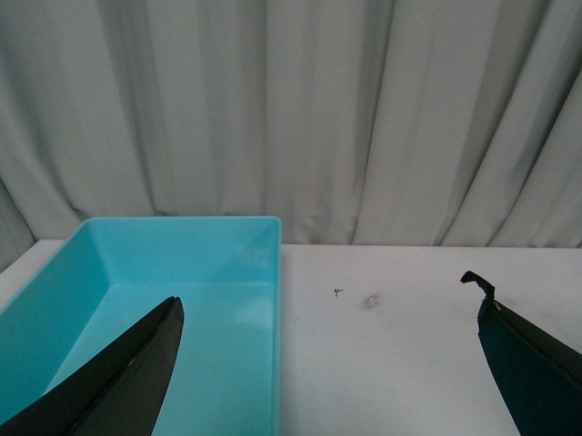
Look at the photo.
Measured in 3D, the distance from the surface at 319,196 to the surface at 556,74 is 32.0cm.
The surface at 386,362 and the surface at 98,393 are 37.7cm apart.
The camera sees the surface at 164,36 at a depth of 39.7cm.
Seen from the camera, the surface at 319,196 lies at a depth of 51.9cm.
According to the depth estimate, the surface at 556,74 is 42.7cm from the camera.
